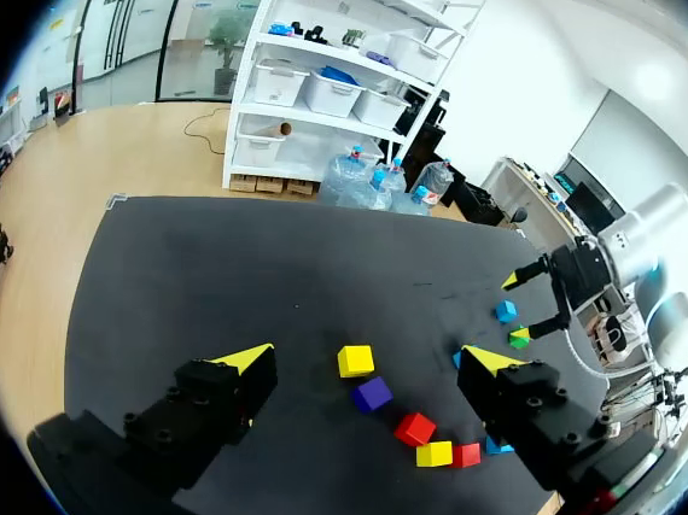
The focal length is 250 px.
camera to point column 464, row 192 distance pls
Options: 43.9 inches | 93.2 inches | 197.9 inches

93.2 inches

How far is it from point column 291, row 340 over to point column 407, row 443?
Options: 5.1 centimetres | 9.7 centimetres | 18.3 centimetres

18.3 centimetres

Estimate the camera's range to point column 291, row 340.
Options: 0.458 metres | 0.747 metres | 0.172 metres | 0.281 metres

0.281 metres

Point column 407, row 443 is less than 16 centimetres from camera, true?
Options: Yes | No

No

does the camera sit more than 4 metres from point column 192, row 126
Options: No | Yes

No

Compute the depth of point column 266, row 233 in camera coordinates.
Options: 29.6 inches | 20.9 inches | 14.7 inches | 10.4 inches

14.7 inches

